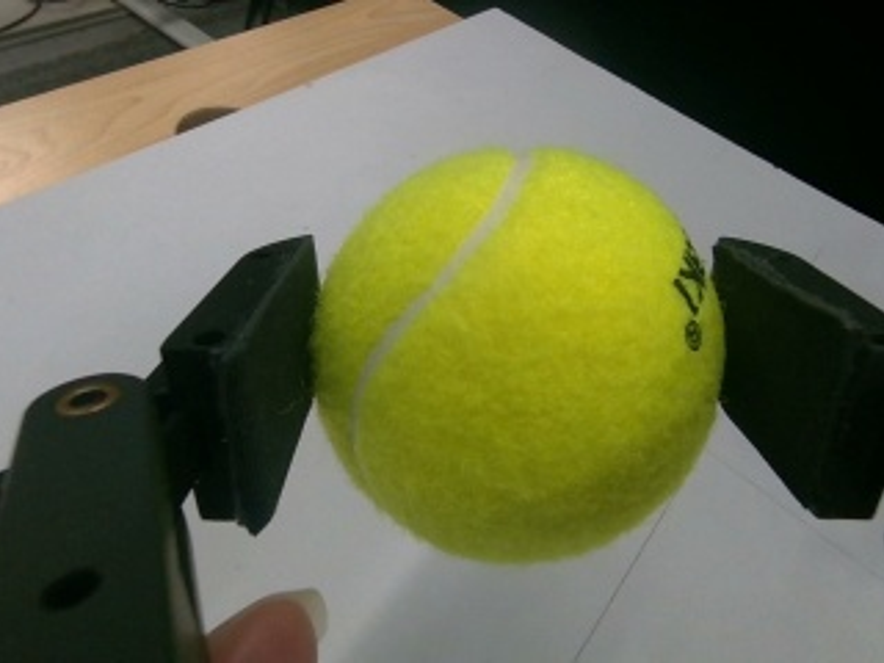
For a 0.16 metres opening, is the tennis ball narrow enough? (yes/no)
Answer: yes
i need the depth for the tennis ball
(Unit: meters) Digits only.
Answer: 0.083
